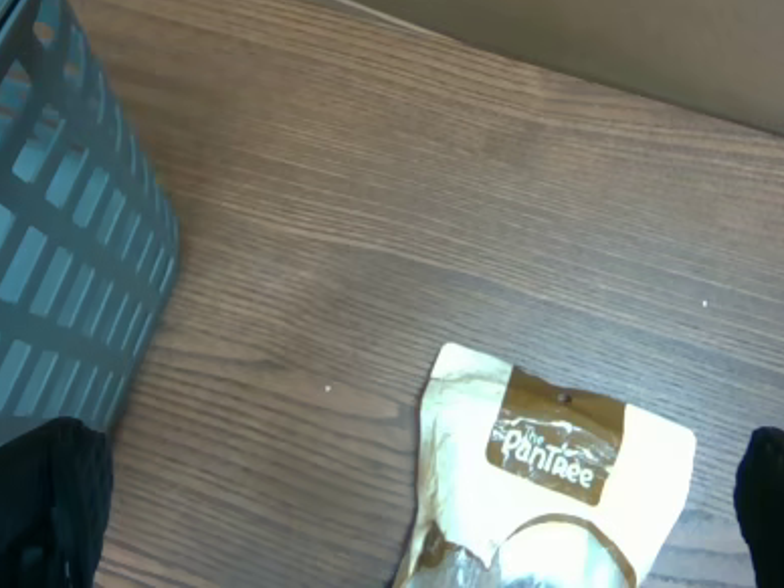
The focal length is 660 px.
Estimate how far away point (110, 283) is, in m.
0.293
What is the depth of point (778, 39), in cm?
39.6
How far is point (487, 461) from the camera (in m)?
0.356
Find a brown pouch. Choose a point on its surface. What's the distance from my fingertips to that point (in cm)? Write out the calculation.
Where the fingertips would meet: pixel (410, 458), depth ≈ 9.5 cm
Brown pouch: pixel (556, 467), depth ≈ 35.7 cm
Forward = object depth − fingertip depth = 35.7 − 9.5 = 26.2 cm
Right of the fingertips ≈ 7.7 cm
Down from the fingertips ≈ 9.8 cm
Straight-line distance = √(forward² + right² + down²) = √(26.2² + 7.7² + 9.8²) = 29.0 cm
